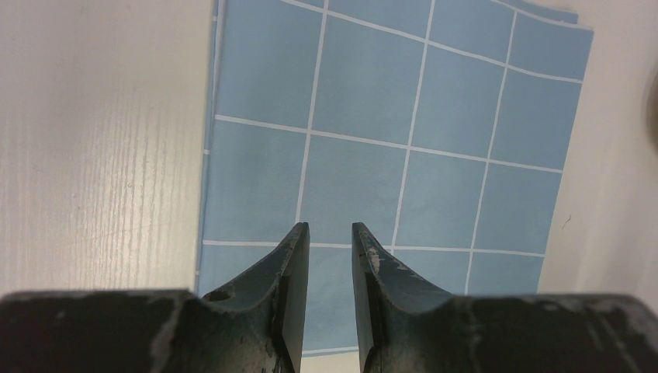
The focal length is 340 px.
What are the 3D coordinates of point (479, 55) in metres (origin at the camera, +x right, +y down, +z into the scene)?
(0.119, -0.108, 0.274)

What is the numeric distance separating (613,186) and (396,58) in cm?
29.4

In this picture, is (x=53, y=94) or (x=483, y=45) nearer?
(x=53, y=94)

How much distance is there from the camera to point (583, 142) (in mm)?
332

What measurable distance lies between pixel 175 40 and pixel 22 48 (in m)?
0.076

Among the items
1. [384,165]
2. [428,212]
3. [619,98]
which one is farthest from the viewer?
[619,98]

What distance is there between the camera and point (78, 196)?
19.7 cm

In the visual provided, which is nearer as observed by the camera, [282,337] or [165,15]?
[282,337]

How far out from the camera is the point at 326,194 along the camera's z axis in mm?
249

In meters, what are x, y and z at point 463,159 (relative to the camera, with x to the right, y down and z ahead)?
(0.110, -0.024, 0.285)

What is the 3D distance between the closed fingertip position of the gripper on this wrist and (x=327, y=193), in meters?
0.101

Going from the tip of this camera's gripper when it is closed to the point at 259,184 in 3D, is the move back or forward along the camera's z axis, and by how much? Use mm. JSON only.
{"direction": "forward", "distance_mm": 82}

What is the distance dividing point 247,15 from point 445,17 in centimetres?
15.0

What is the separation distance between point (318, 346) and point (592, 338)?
0.263 m

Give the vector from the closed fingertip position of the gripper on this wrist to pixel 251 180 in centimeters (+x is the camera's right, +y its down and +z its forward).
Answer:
(-5.5, -2.3, 7.9)

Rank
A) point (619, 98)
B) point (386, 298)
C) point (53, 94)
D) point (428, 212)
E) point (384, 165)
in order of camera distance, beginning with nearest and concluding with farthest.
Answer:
point (386, 298), point (53, 94), point (384, 165), point (428, 212), point (619, 98)

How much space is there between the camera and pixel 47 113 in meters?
0.186

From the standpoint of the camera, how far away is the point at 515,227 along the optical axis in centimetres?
31.5

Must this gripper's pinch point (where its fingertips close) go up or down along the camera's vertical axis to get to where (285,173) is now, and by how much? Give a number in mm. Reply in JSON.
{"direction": "up", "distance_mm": 28}

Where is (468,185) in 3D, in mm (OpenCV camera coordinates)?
(117, -2, 291)

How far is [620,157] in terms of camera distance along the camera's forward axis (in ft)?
1.164

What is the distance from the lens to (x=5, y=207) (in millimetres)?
186

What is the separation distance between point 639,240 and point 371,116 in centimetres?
37.6

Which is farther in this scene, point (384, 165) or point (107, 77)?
point (384, 165)

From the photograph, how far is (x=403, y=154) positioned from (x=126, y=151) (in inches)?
7.53

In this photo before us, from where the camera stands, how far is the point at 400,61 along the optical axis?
25.2cm

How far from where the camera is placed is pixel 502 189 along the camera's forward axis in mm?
304
